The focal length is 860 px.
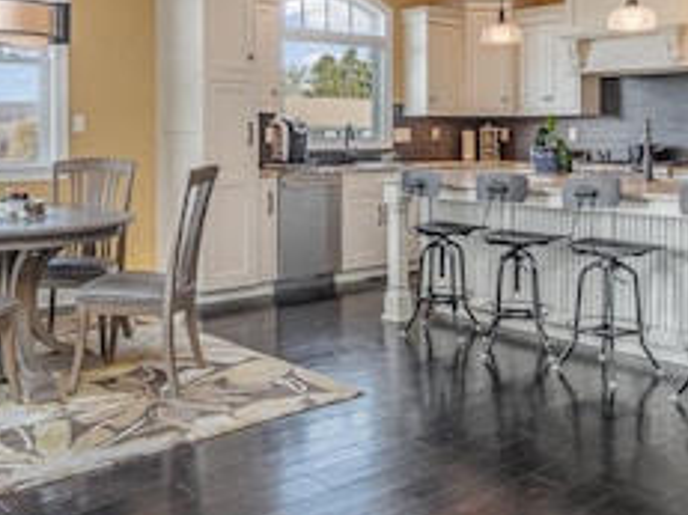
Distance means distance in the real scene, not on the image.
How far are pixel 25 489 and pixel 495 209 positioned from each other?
3.09 m

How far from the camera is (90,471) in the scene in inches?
125

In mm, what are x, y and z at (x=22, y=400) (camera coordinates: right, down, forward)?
(-1377, 590, 3899)

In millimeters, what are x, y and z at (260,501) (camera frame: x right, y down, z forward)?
(-262, 770, 2934)

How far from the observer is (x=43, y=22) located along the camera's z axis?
12.4 ft

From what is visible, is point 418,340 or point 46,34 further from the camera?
point 418,340

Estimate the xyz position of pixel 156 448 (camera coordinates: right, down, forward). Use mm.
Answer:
(-691, 689, 3374)

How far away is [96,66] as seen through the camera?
5.91m

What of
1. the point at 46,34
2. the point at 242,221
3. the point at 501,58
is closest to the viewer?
the point at 46,34

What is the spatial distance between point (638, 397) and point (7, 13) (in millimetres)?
3243

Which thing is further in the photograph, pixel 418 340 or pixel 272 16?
pixel 272 16

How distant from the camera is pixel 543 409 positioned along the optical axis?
12.4 ft

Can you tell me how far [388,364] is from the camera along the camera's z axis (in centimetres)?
449

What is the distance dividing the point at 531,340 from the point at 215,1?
3.10 metres

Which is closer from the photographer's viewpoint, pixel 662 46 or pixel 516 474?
pixel 516 474

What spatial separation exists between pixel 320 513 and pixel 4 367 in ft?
6.44

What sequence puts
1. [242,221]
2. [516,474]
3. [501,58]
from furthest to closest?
1. [501,58]
2. [242,221]
3. [516,474]

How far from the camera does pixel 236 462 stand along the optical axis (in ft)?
10.6

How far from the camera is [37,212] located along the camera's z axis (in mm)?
4291

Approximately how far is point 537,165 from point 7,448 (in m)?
3.16

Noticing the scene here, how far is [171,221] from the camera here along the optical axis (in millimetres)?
6325

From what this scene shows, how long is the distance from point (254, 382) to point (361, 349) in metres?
0.81

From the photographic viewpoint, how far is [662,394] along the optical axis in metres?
3.97
